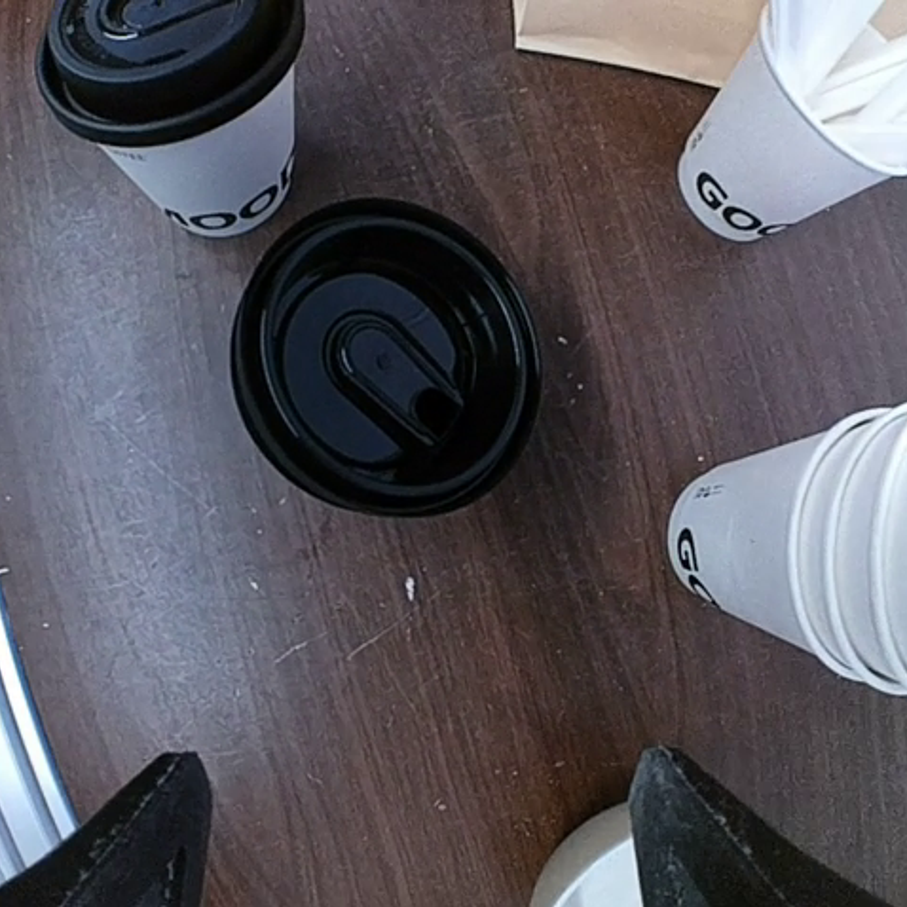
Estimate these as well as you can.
direction to move the cup at x=179, y=86 to reach the brown paper bag at x=685, y=38, left or right: right
the cup at x=179, y=86 is the destination; in depth from the camera, the brown paper bag at x=685, y=38 goes closer
